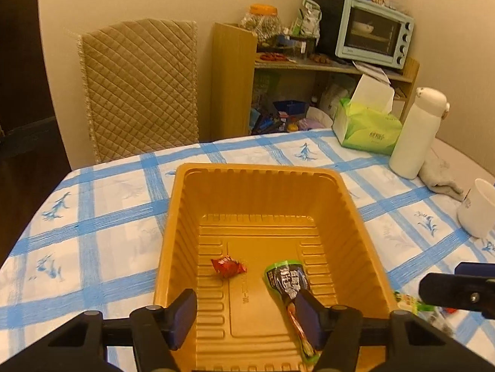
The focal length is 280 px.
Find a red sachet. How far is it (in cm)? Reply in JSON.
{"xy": [225, 266], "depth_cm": 29.9}
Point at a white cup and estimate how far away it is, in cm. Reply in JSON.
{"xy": [483, 206], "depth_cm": 35.6}
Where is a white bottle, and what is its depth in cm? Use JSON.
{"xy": [422, 121], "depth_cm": 41.6}
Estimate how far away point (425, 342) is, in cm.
7.3
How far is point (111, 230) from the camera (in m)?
0.346
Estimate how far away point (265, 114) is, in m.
1.129
